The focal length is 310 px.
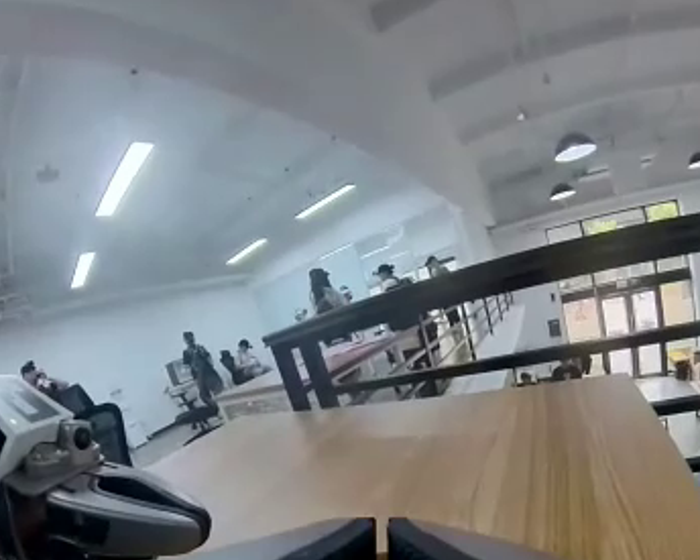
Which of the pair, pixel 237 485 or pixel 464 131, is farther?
pixel 464 131

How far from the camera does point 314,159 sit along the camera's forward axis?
5.268m

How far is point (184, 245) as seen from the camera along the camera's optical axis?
19.379 feet

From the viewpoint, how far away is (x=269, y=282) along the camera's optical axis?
6847mm

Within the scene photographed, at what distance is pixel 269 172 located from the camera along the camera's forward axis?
5.129 meters

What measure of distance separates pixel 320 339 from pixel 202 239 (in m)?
5.949

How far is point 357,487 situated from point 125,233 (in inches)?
229.50

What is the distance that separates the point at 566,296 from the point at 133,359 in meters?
9.535

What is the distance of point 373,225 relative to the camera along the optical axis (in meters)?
6.065

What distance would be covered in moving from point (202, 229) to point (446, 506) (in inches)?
250.29

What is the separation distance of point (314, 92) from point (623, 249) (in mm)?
1915

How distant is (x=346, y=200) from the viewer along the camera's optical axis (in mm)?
6069

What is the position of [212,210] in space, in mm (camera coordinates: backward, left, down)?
(-5480, 2421, -1294)

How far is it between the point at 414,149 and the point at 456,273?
9.769ft

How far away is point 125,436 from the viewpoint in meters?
1.090

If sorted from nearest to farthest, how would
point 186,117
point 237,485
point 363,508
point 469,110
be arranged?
point 363,508 < point 237,485 < point 186,117 < point 469,110

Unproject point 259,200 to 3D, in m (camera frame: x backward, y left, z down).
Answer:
(-5.853, 1.672, -1.506)

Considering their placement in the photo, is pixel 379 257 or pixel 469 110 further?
pixel 379 257

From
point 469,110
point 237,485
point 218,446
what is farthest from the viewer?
point 469,110

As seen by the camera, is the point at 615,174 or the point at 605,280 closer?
the point at 615,174

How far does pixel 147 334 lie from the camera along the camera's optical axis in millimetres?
5445

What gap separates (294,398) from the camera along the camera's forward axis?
1.079m

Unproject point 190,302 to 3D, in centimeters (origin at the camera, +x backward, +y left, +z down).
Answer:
(-632.4, 339.7, 35.0)
